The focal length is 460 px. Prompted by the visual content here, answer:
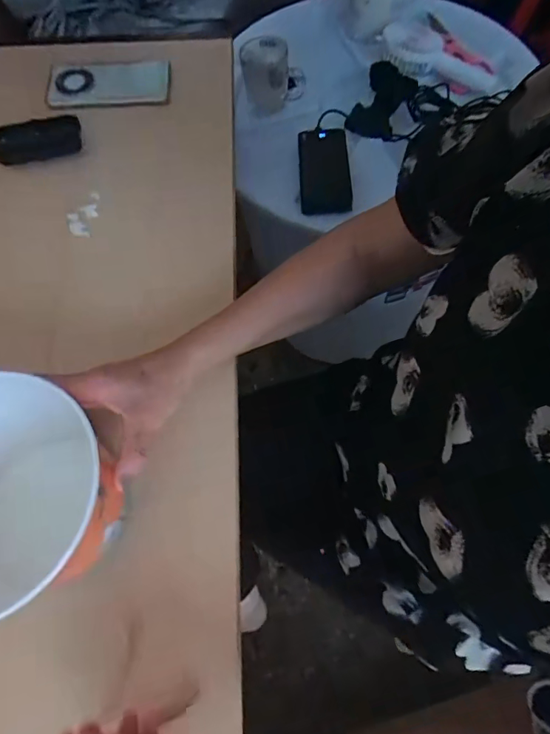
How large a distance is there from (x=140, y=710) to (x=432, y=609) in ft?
0.895

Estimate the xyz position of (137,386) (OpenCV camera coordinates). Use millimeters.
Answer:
(-116, 17, 385)

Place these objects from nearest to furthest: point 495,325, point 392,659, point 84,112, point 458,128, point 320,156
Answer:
point 495,325 < point 458,128 < point 84,112 < point 320,156 < point 392,659

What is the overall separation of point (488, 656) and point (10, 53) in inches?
37.53

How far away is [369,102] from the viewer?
2.463ft

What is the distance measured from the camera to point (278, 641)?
1.023 metres

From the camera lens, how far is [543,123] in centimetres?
27.2

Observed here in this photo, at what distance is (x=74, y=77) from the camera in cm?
62.7

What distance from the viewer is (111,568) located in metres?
0.400

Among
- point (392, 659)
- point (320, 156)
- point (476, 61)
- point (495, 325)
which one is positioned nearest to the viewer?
point (495, 325)

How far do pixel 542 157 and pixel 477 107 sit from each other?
585 mm

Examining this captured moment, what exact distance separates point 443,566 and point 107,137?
642 millimetres

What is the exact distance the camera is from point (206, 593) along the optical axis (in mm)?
408

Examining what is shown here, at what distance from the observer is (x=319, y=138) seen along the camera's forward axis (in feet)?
2.336

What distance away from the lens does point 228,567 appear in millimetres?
420

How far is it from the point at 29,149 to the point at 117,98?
13.7 centimetres

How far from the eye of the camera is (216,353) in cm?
43.3

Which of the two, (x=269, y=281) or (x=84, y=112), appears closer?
(x=269, y=281)

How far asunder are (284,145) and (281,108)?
0.236 ft

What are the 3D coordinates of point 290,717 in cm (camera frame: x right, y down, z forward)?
(3.1, 69.2, 90.2)

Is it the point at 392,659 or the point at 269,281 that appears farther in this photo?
the point at 392,659

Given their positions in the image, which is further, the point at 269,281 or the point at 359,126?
the point at 359,126

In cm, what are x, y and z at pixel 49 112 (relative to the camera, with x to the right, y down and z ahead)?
(-30.5, -34.4, 61.9)
